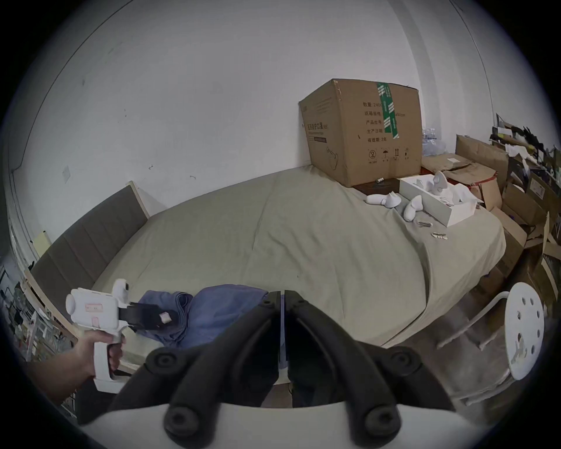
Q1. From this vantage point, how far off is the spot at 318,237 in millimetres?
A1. 467

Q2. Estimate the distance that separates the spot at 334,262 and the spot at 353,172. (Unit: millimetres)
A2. 508

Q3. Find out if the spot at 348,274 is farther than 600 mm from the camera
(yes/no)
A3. no

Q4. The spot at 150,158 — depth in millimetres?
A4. 1003

